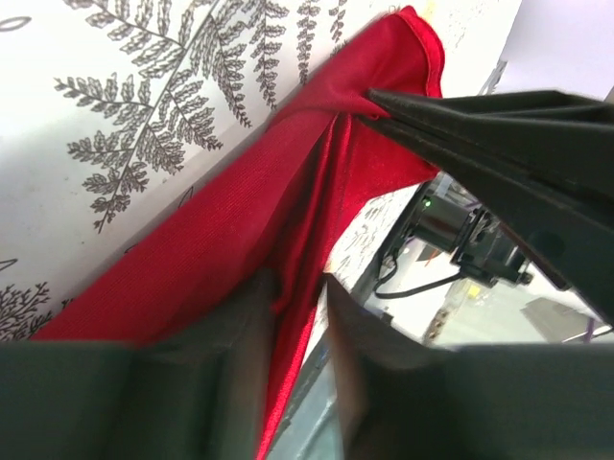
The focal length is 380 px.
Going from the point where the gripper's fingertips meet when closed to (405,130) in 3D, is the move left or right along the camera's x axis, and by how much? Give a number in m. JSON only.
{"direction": "right", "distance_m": 0.039}

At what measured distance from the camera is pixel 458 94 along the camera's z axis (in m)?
0.381

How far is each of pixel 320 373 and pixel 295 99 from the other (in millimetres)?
402

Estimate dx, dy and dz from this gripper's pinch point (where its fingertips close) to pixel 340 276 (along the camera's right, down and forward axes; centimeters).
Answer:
(3.5, 1.8, 16.3)

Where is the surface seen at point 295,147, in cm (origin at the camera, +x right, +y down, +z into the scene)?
(-0.1, -2.8, 12.2)

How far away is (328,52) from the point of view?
133mm

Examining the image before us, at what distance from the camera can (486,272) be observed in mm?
426

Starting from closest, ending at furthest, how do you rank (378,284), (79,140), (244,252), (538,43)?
(79,140), (244,252), (378,284), (538,43)

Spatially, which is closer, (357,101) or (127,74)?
(127,74)

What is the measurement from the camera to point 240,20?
0.300 feet

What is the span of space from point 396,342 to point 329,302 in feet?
0.108

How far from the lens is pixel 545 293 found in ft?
1.306

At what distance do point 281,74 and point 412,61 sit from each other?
0.068 m

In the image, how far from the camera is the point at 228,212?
4.27 inches

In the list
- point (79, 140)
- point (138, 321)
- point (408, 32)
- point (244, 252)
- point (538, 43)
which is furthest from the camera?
point (538, 43)

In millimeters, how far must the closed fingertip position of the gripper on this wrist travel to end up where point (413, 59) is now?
102

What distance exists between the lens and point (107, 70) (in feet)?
0.229

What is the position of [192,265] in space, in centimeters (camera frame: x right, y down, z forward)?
(-3.0, 0.9, 10.4)

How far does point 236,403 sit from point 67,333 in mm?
47

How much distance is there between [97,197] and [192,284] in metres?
0.037

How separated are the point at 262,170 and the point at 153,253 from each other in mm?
40

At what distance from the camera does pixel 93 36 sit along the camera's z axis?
0.213ft

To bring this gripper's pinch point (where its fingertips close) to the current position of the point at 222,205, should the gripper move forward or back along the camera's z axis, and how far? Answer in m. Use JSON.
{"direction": "back", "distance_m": 0.044}

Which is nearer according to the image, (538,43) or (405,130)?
(405,130)

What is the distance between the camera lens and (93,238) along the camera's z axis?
8.5cm

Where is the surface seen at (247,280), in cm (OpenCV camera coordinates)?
(-1.8, 1.6, 12.8)
